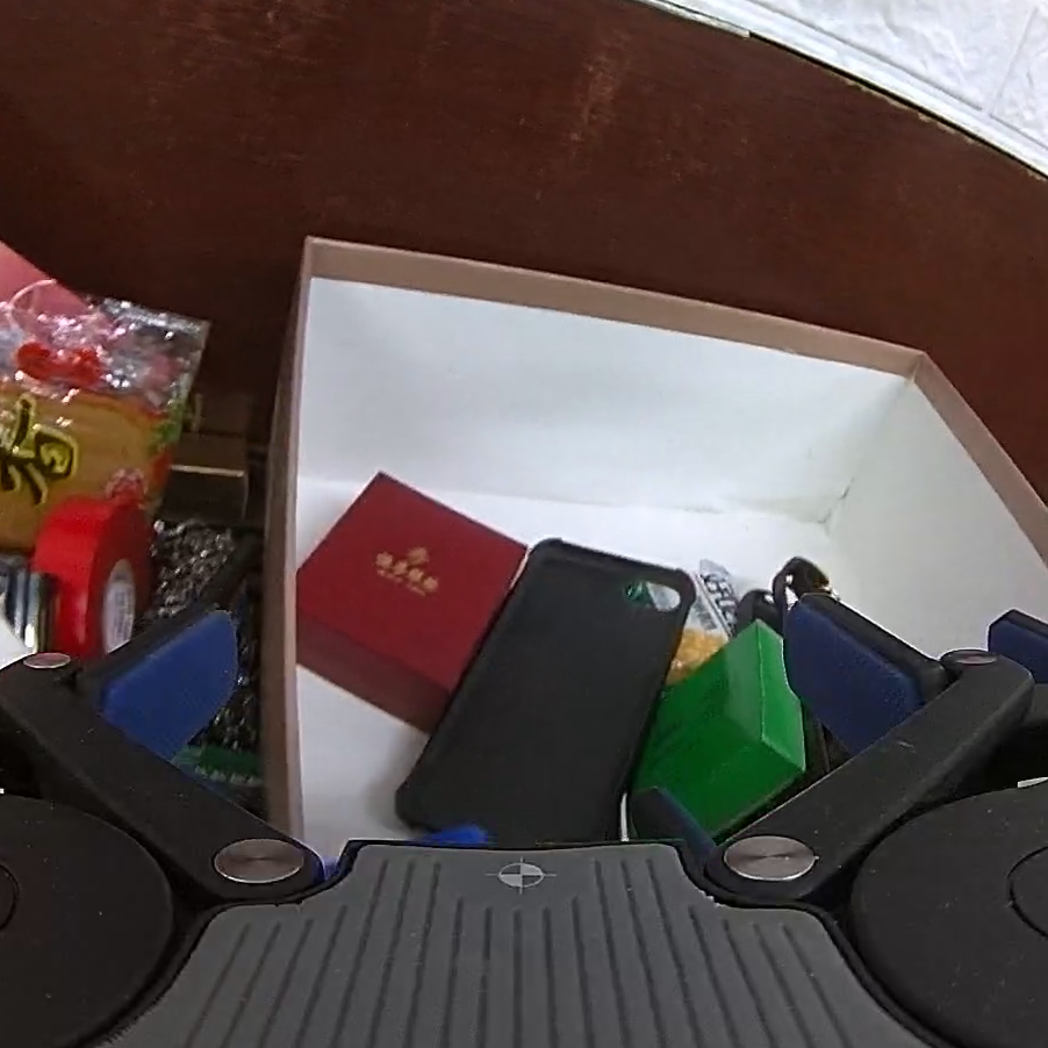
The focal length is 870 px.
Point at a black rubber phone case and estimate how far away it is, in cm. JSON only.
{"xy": [533, 751], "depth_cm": 27.8}
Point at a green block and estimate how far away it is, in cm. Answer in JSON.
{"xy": [726, 730], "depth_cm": 25.0}
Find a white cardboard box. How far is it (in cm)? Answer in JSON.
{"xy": [668, 431], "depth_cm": 40.4}
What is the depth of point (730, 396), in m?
0.40
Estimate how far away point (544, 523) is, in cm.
40.8
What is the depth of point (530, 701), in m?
0.29
